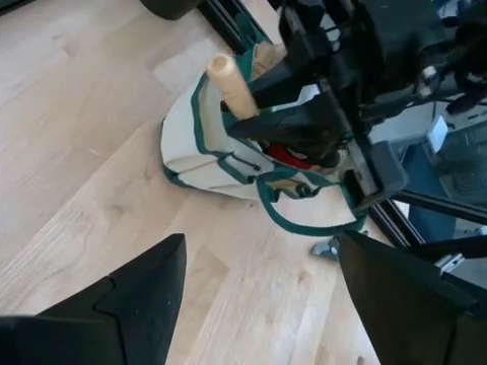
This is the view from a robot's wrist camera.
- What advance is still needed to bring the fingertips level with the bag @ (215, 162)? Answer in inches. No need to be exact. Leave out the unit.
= 8
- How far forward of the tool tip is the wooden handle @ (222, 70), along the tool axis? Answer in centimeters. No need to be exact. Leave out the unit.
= 14
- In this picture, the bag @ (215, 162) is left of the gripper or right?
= left
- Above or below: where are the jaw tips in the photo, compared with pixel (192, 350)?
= above
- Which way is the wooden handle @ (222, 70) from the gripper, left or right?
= left
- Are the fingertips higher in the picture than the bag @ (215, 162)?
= no
